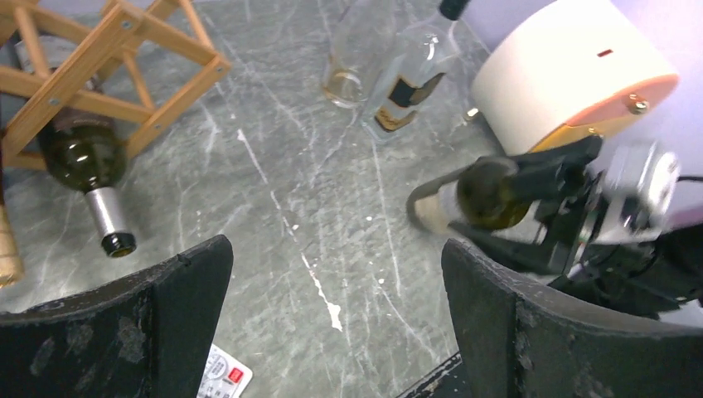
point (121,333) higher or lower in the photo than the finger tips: Lower
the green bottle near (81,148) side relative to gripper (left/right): Left
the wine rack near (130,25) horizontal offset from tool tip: 179 mm left
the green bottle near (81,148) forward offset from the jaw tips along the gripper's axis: 185 mm
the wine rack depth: 294 mm
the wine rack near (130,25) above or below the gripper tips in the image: Above
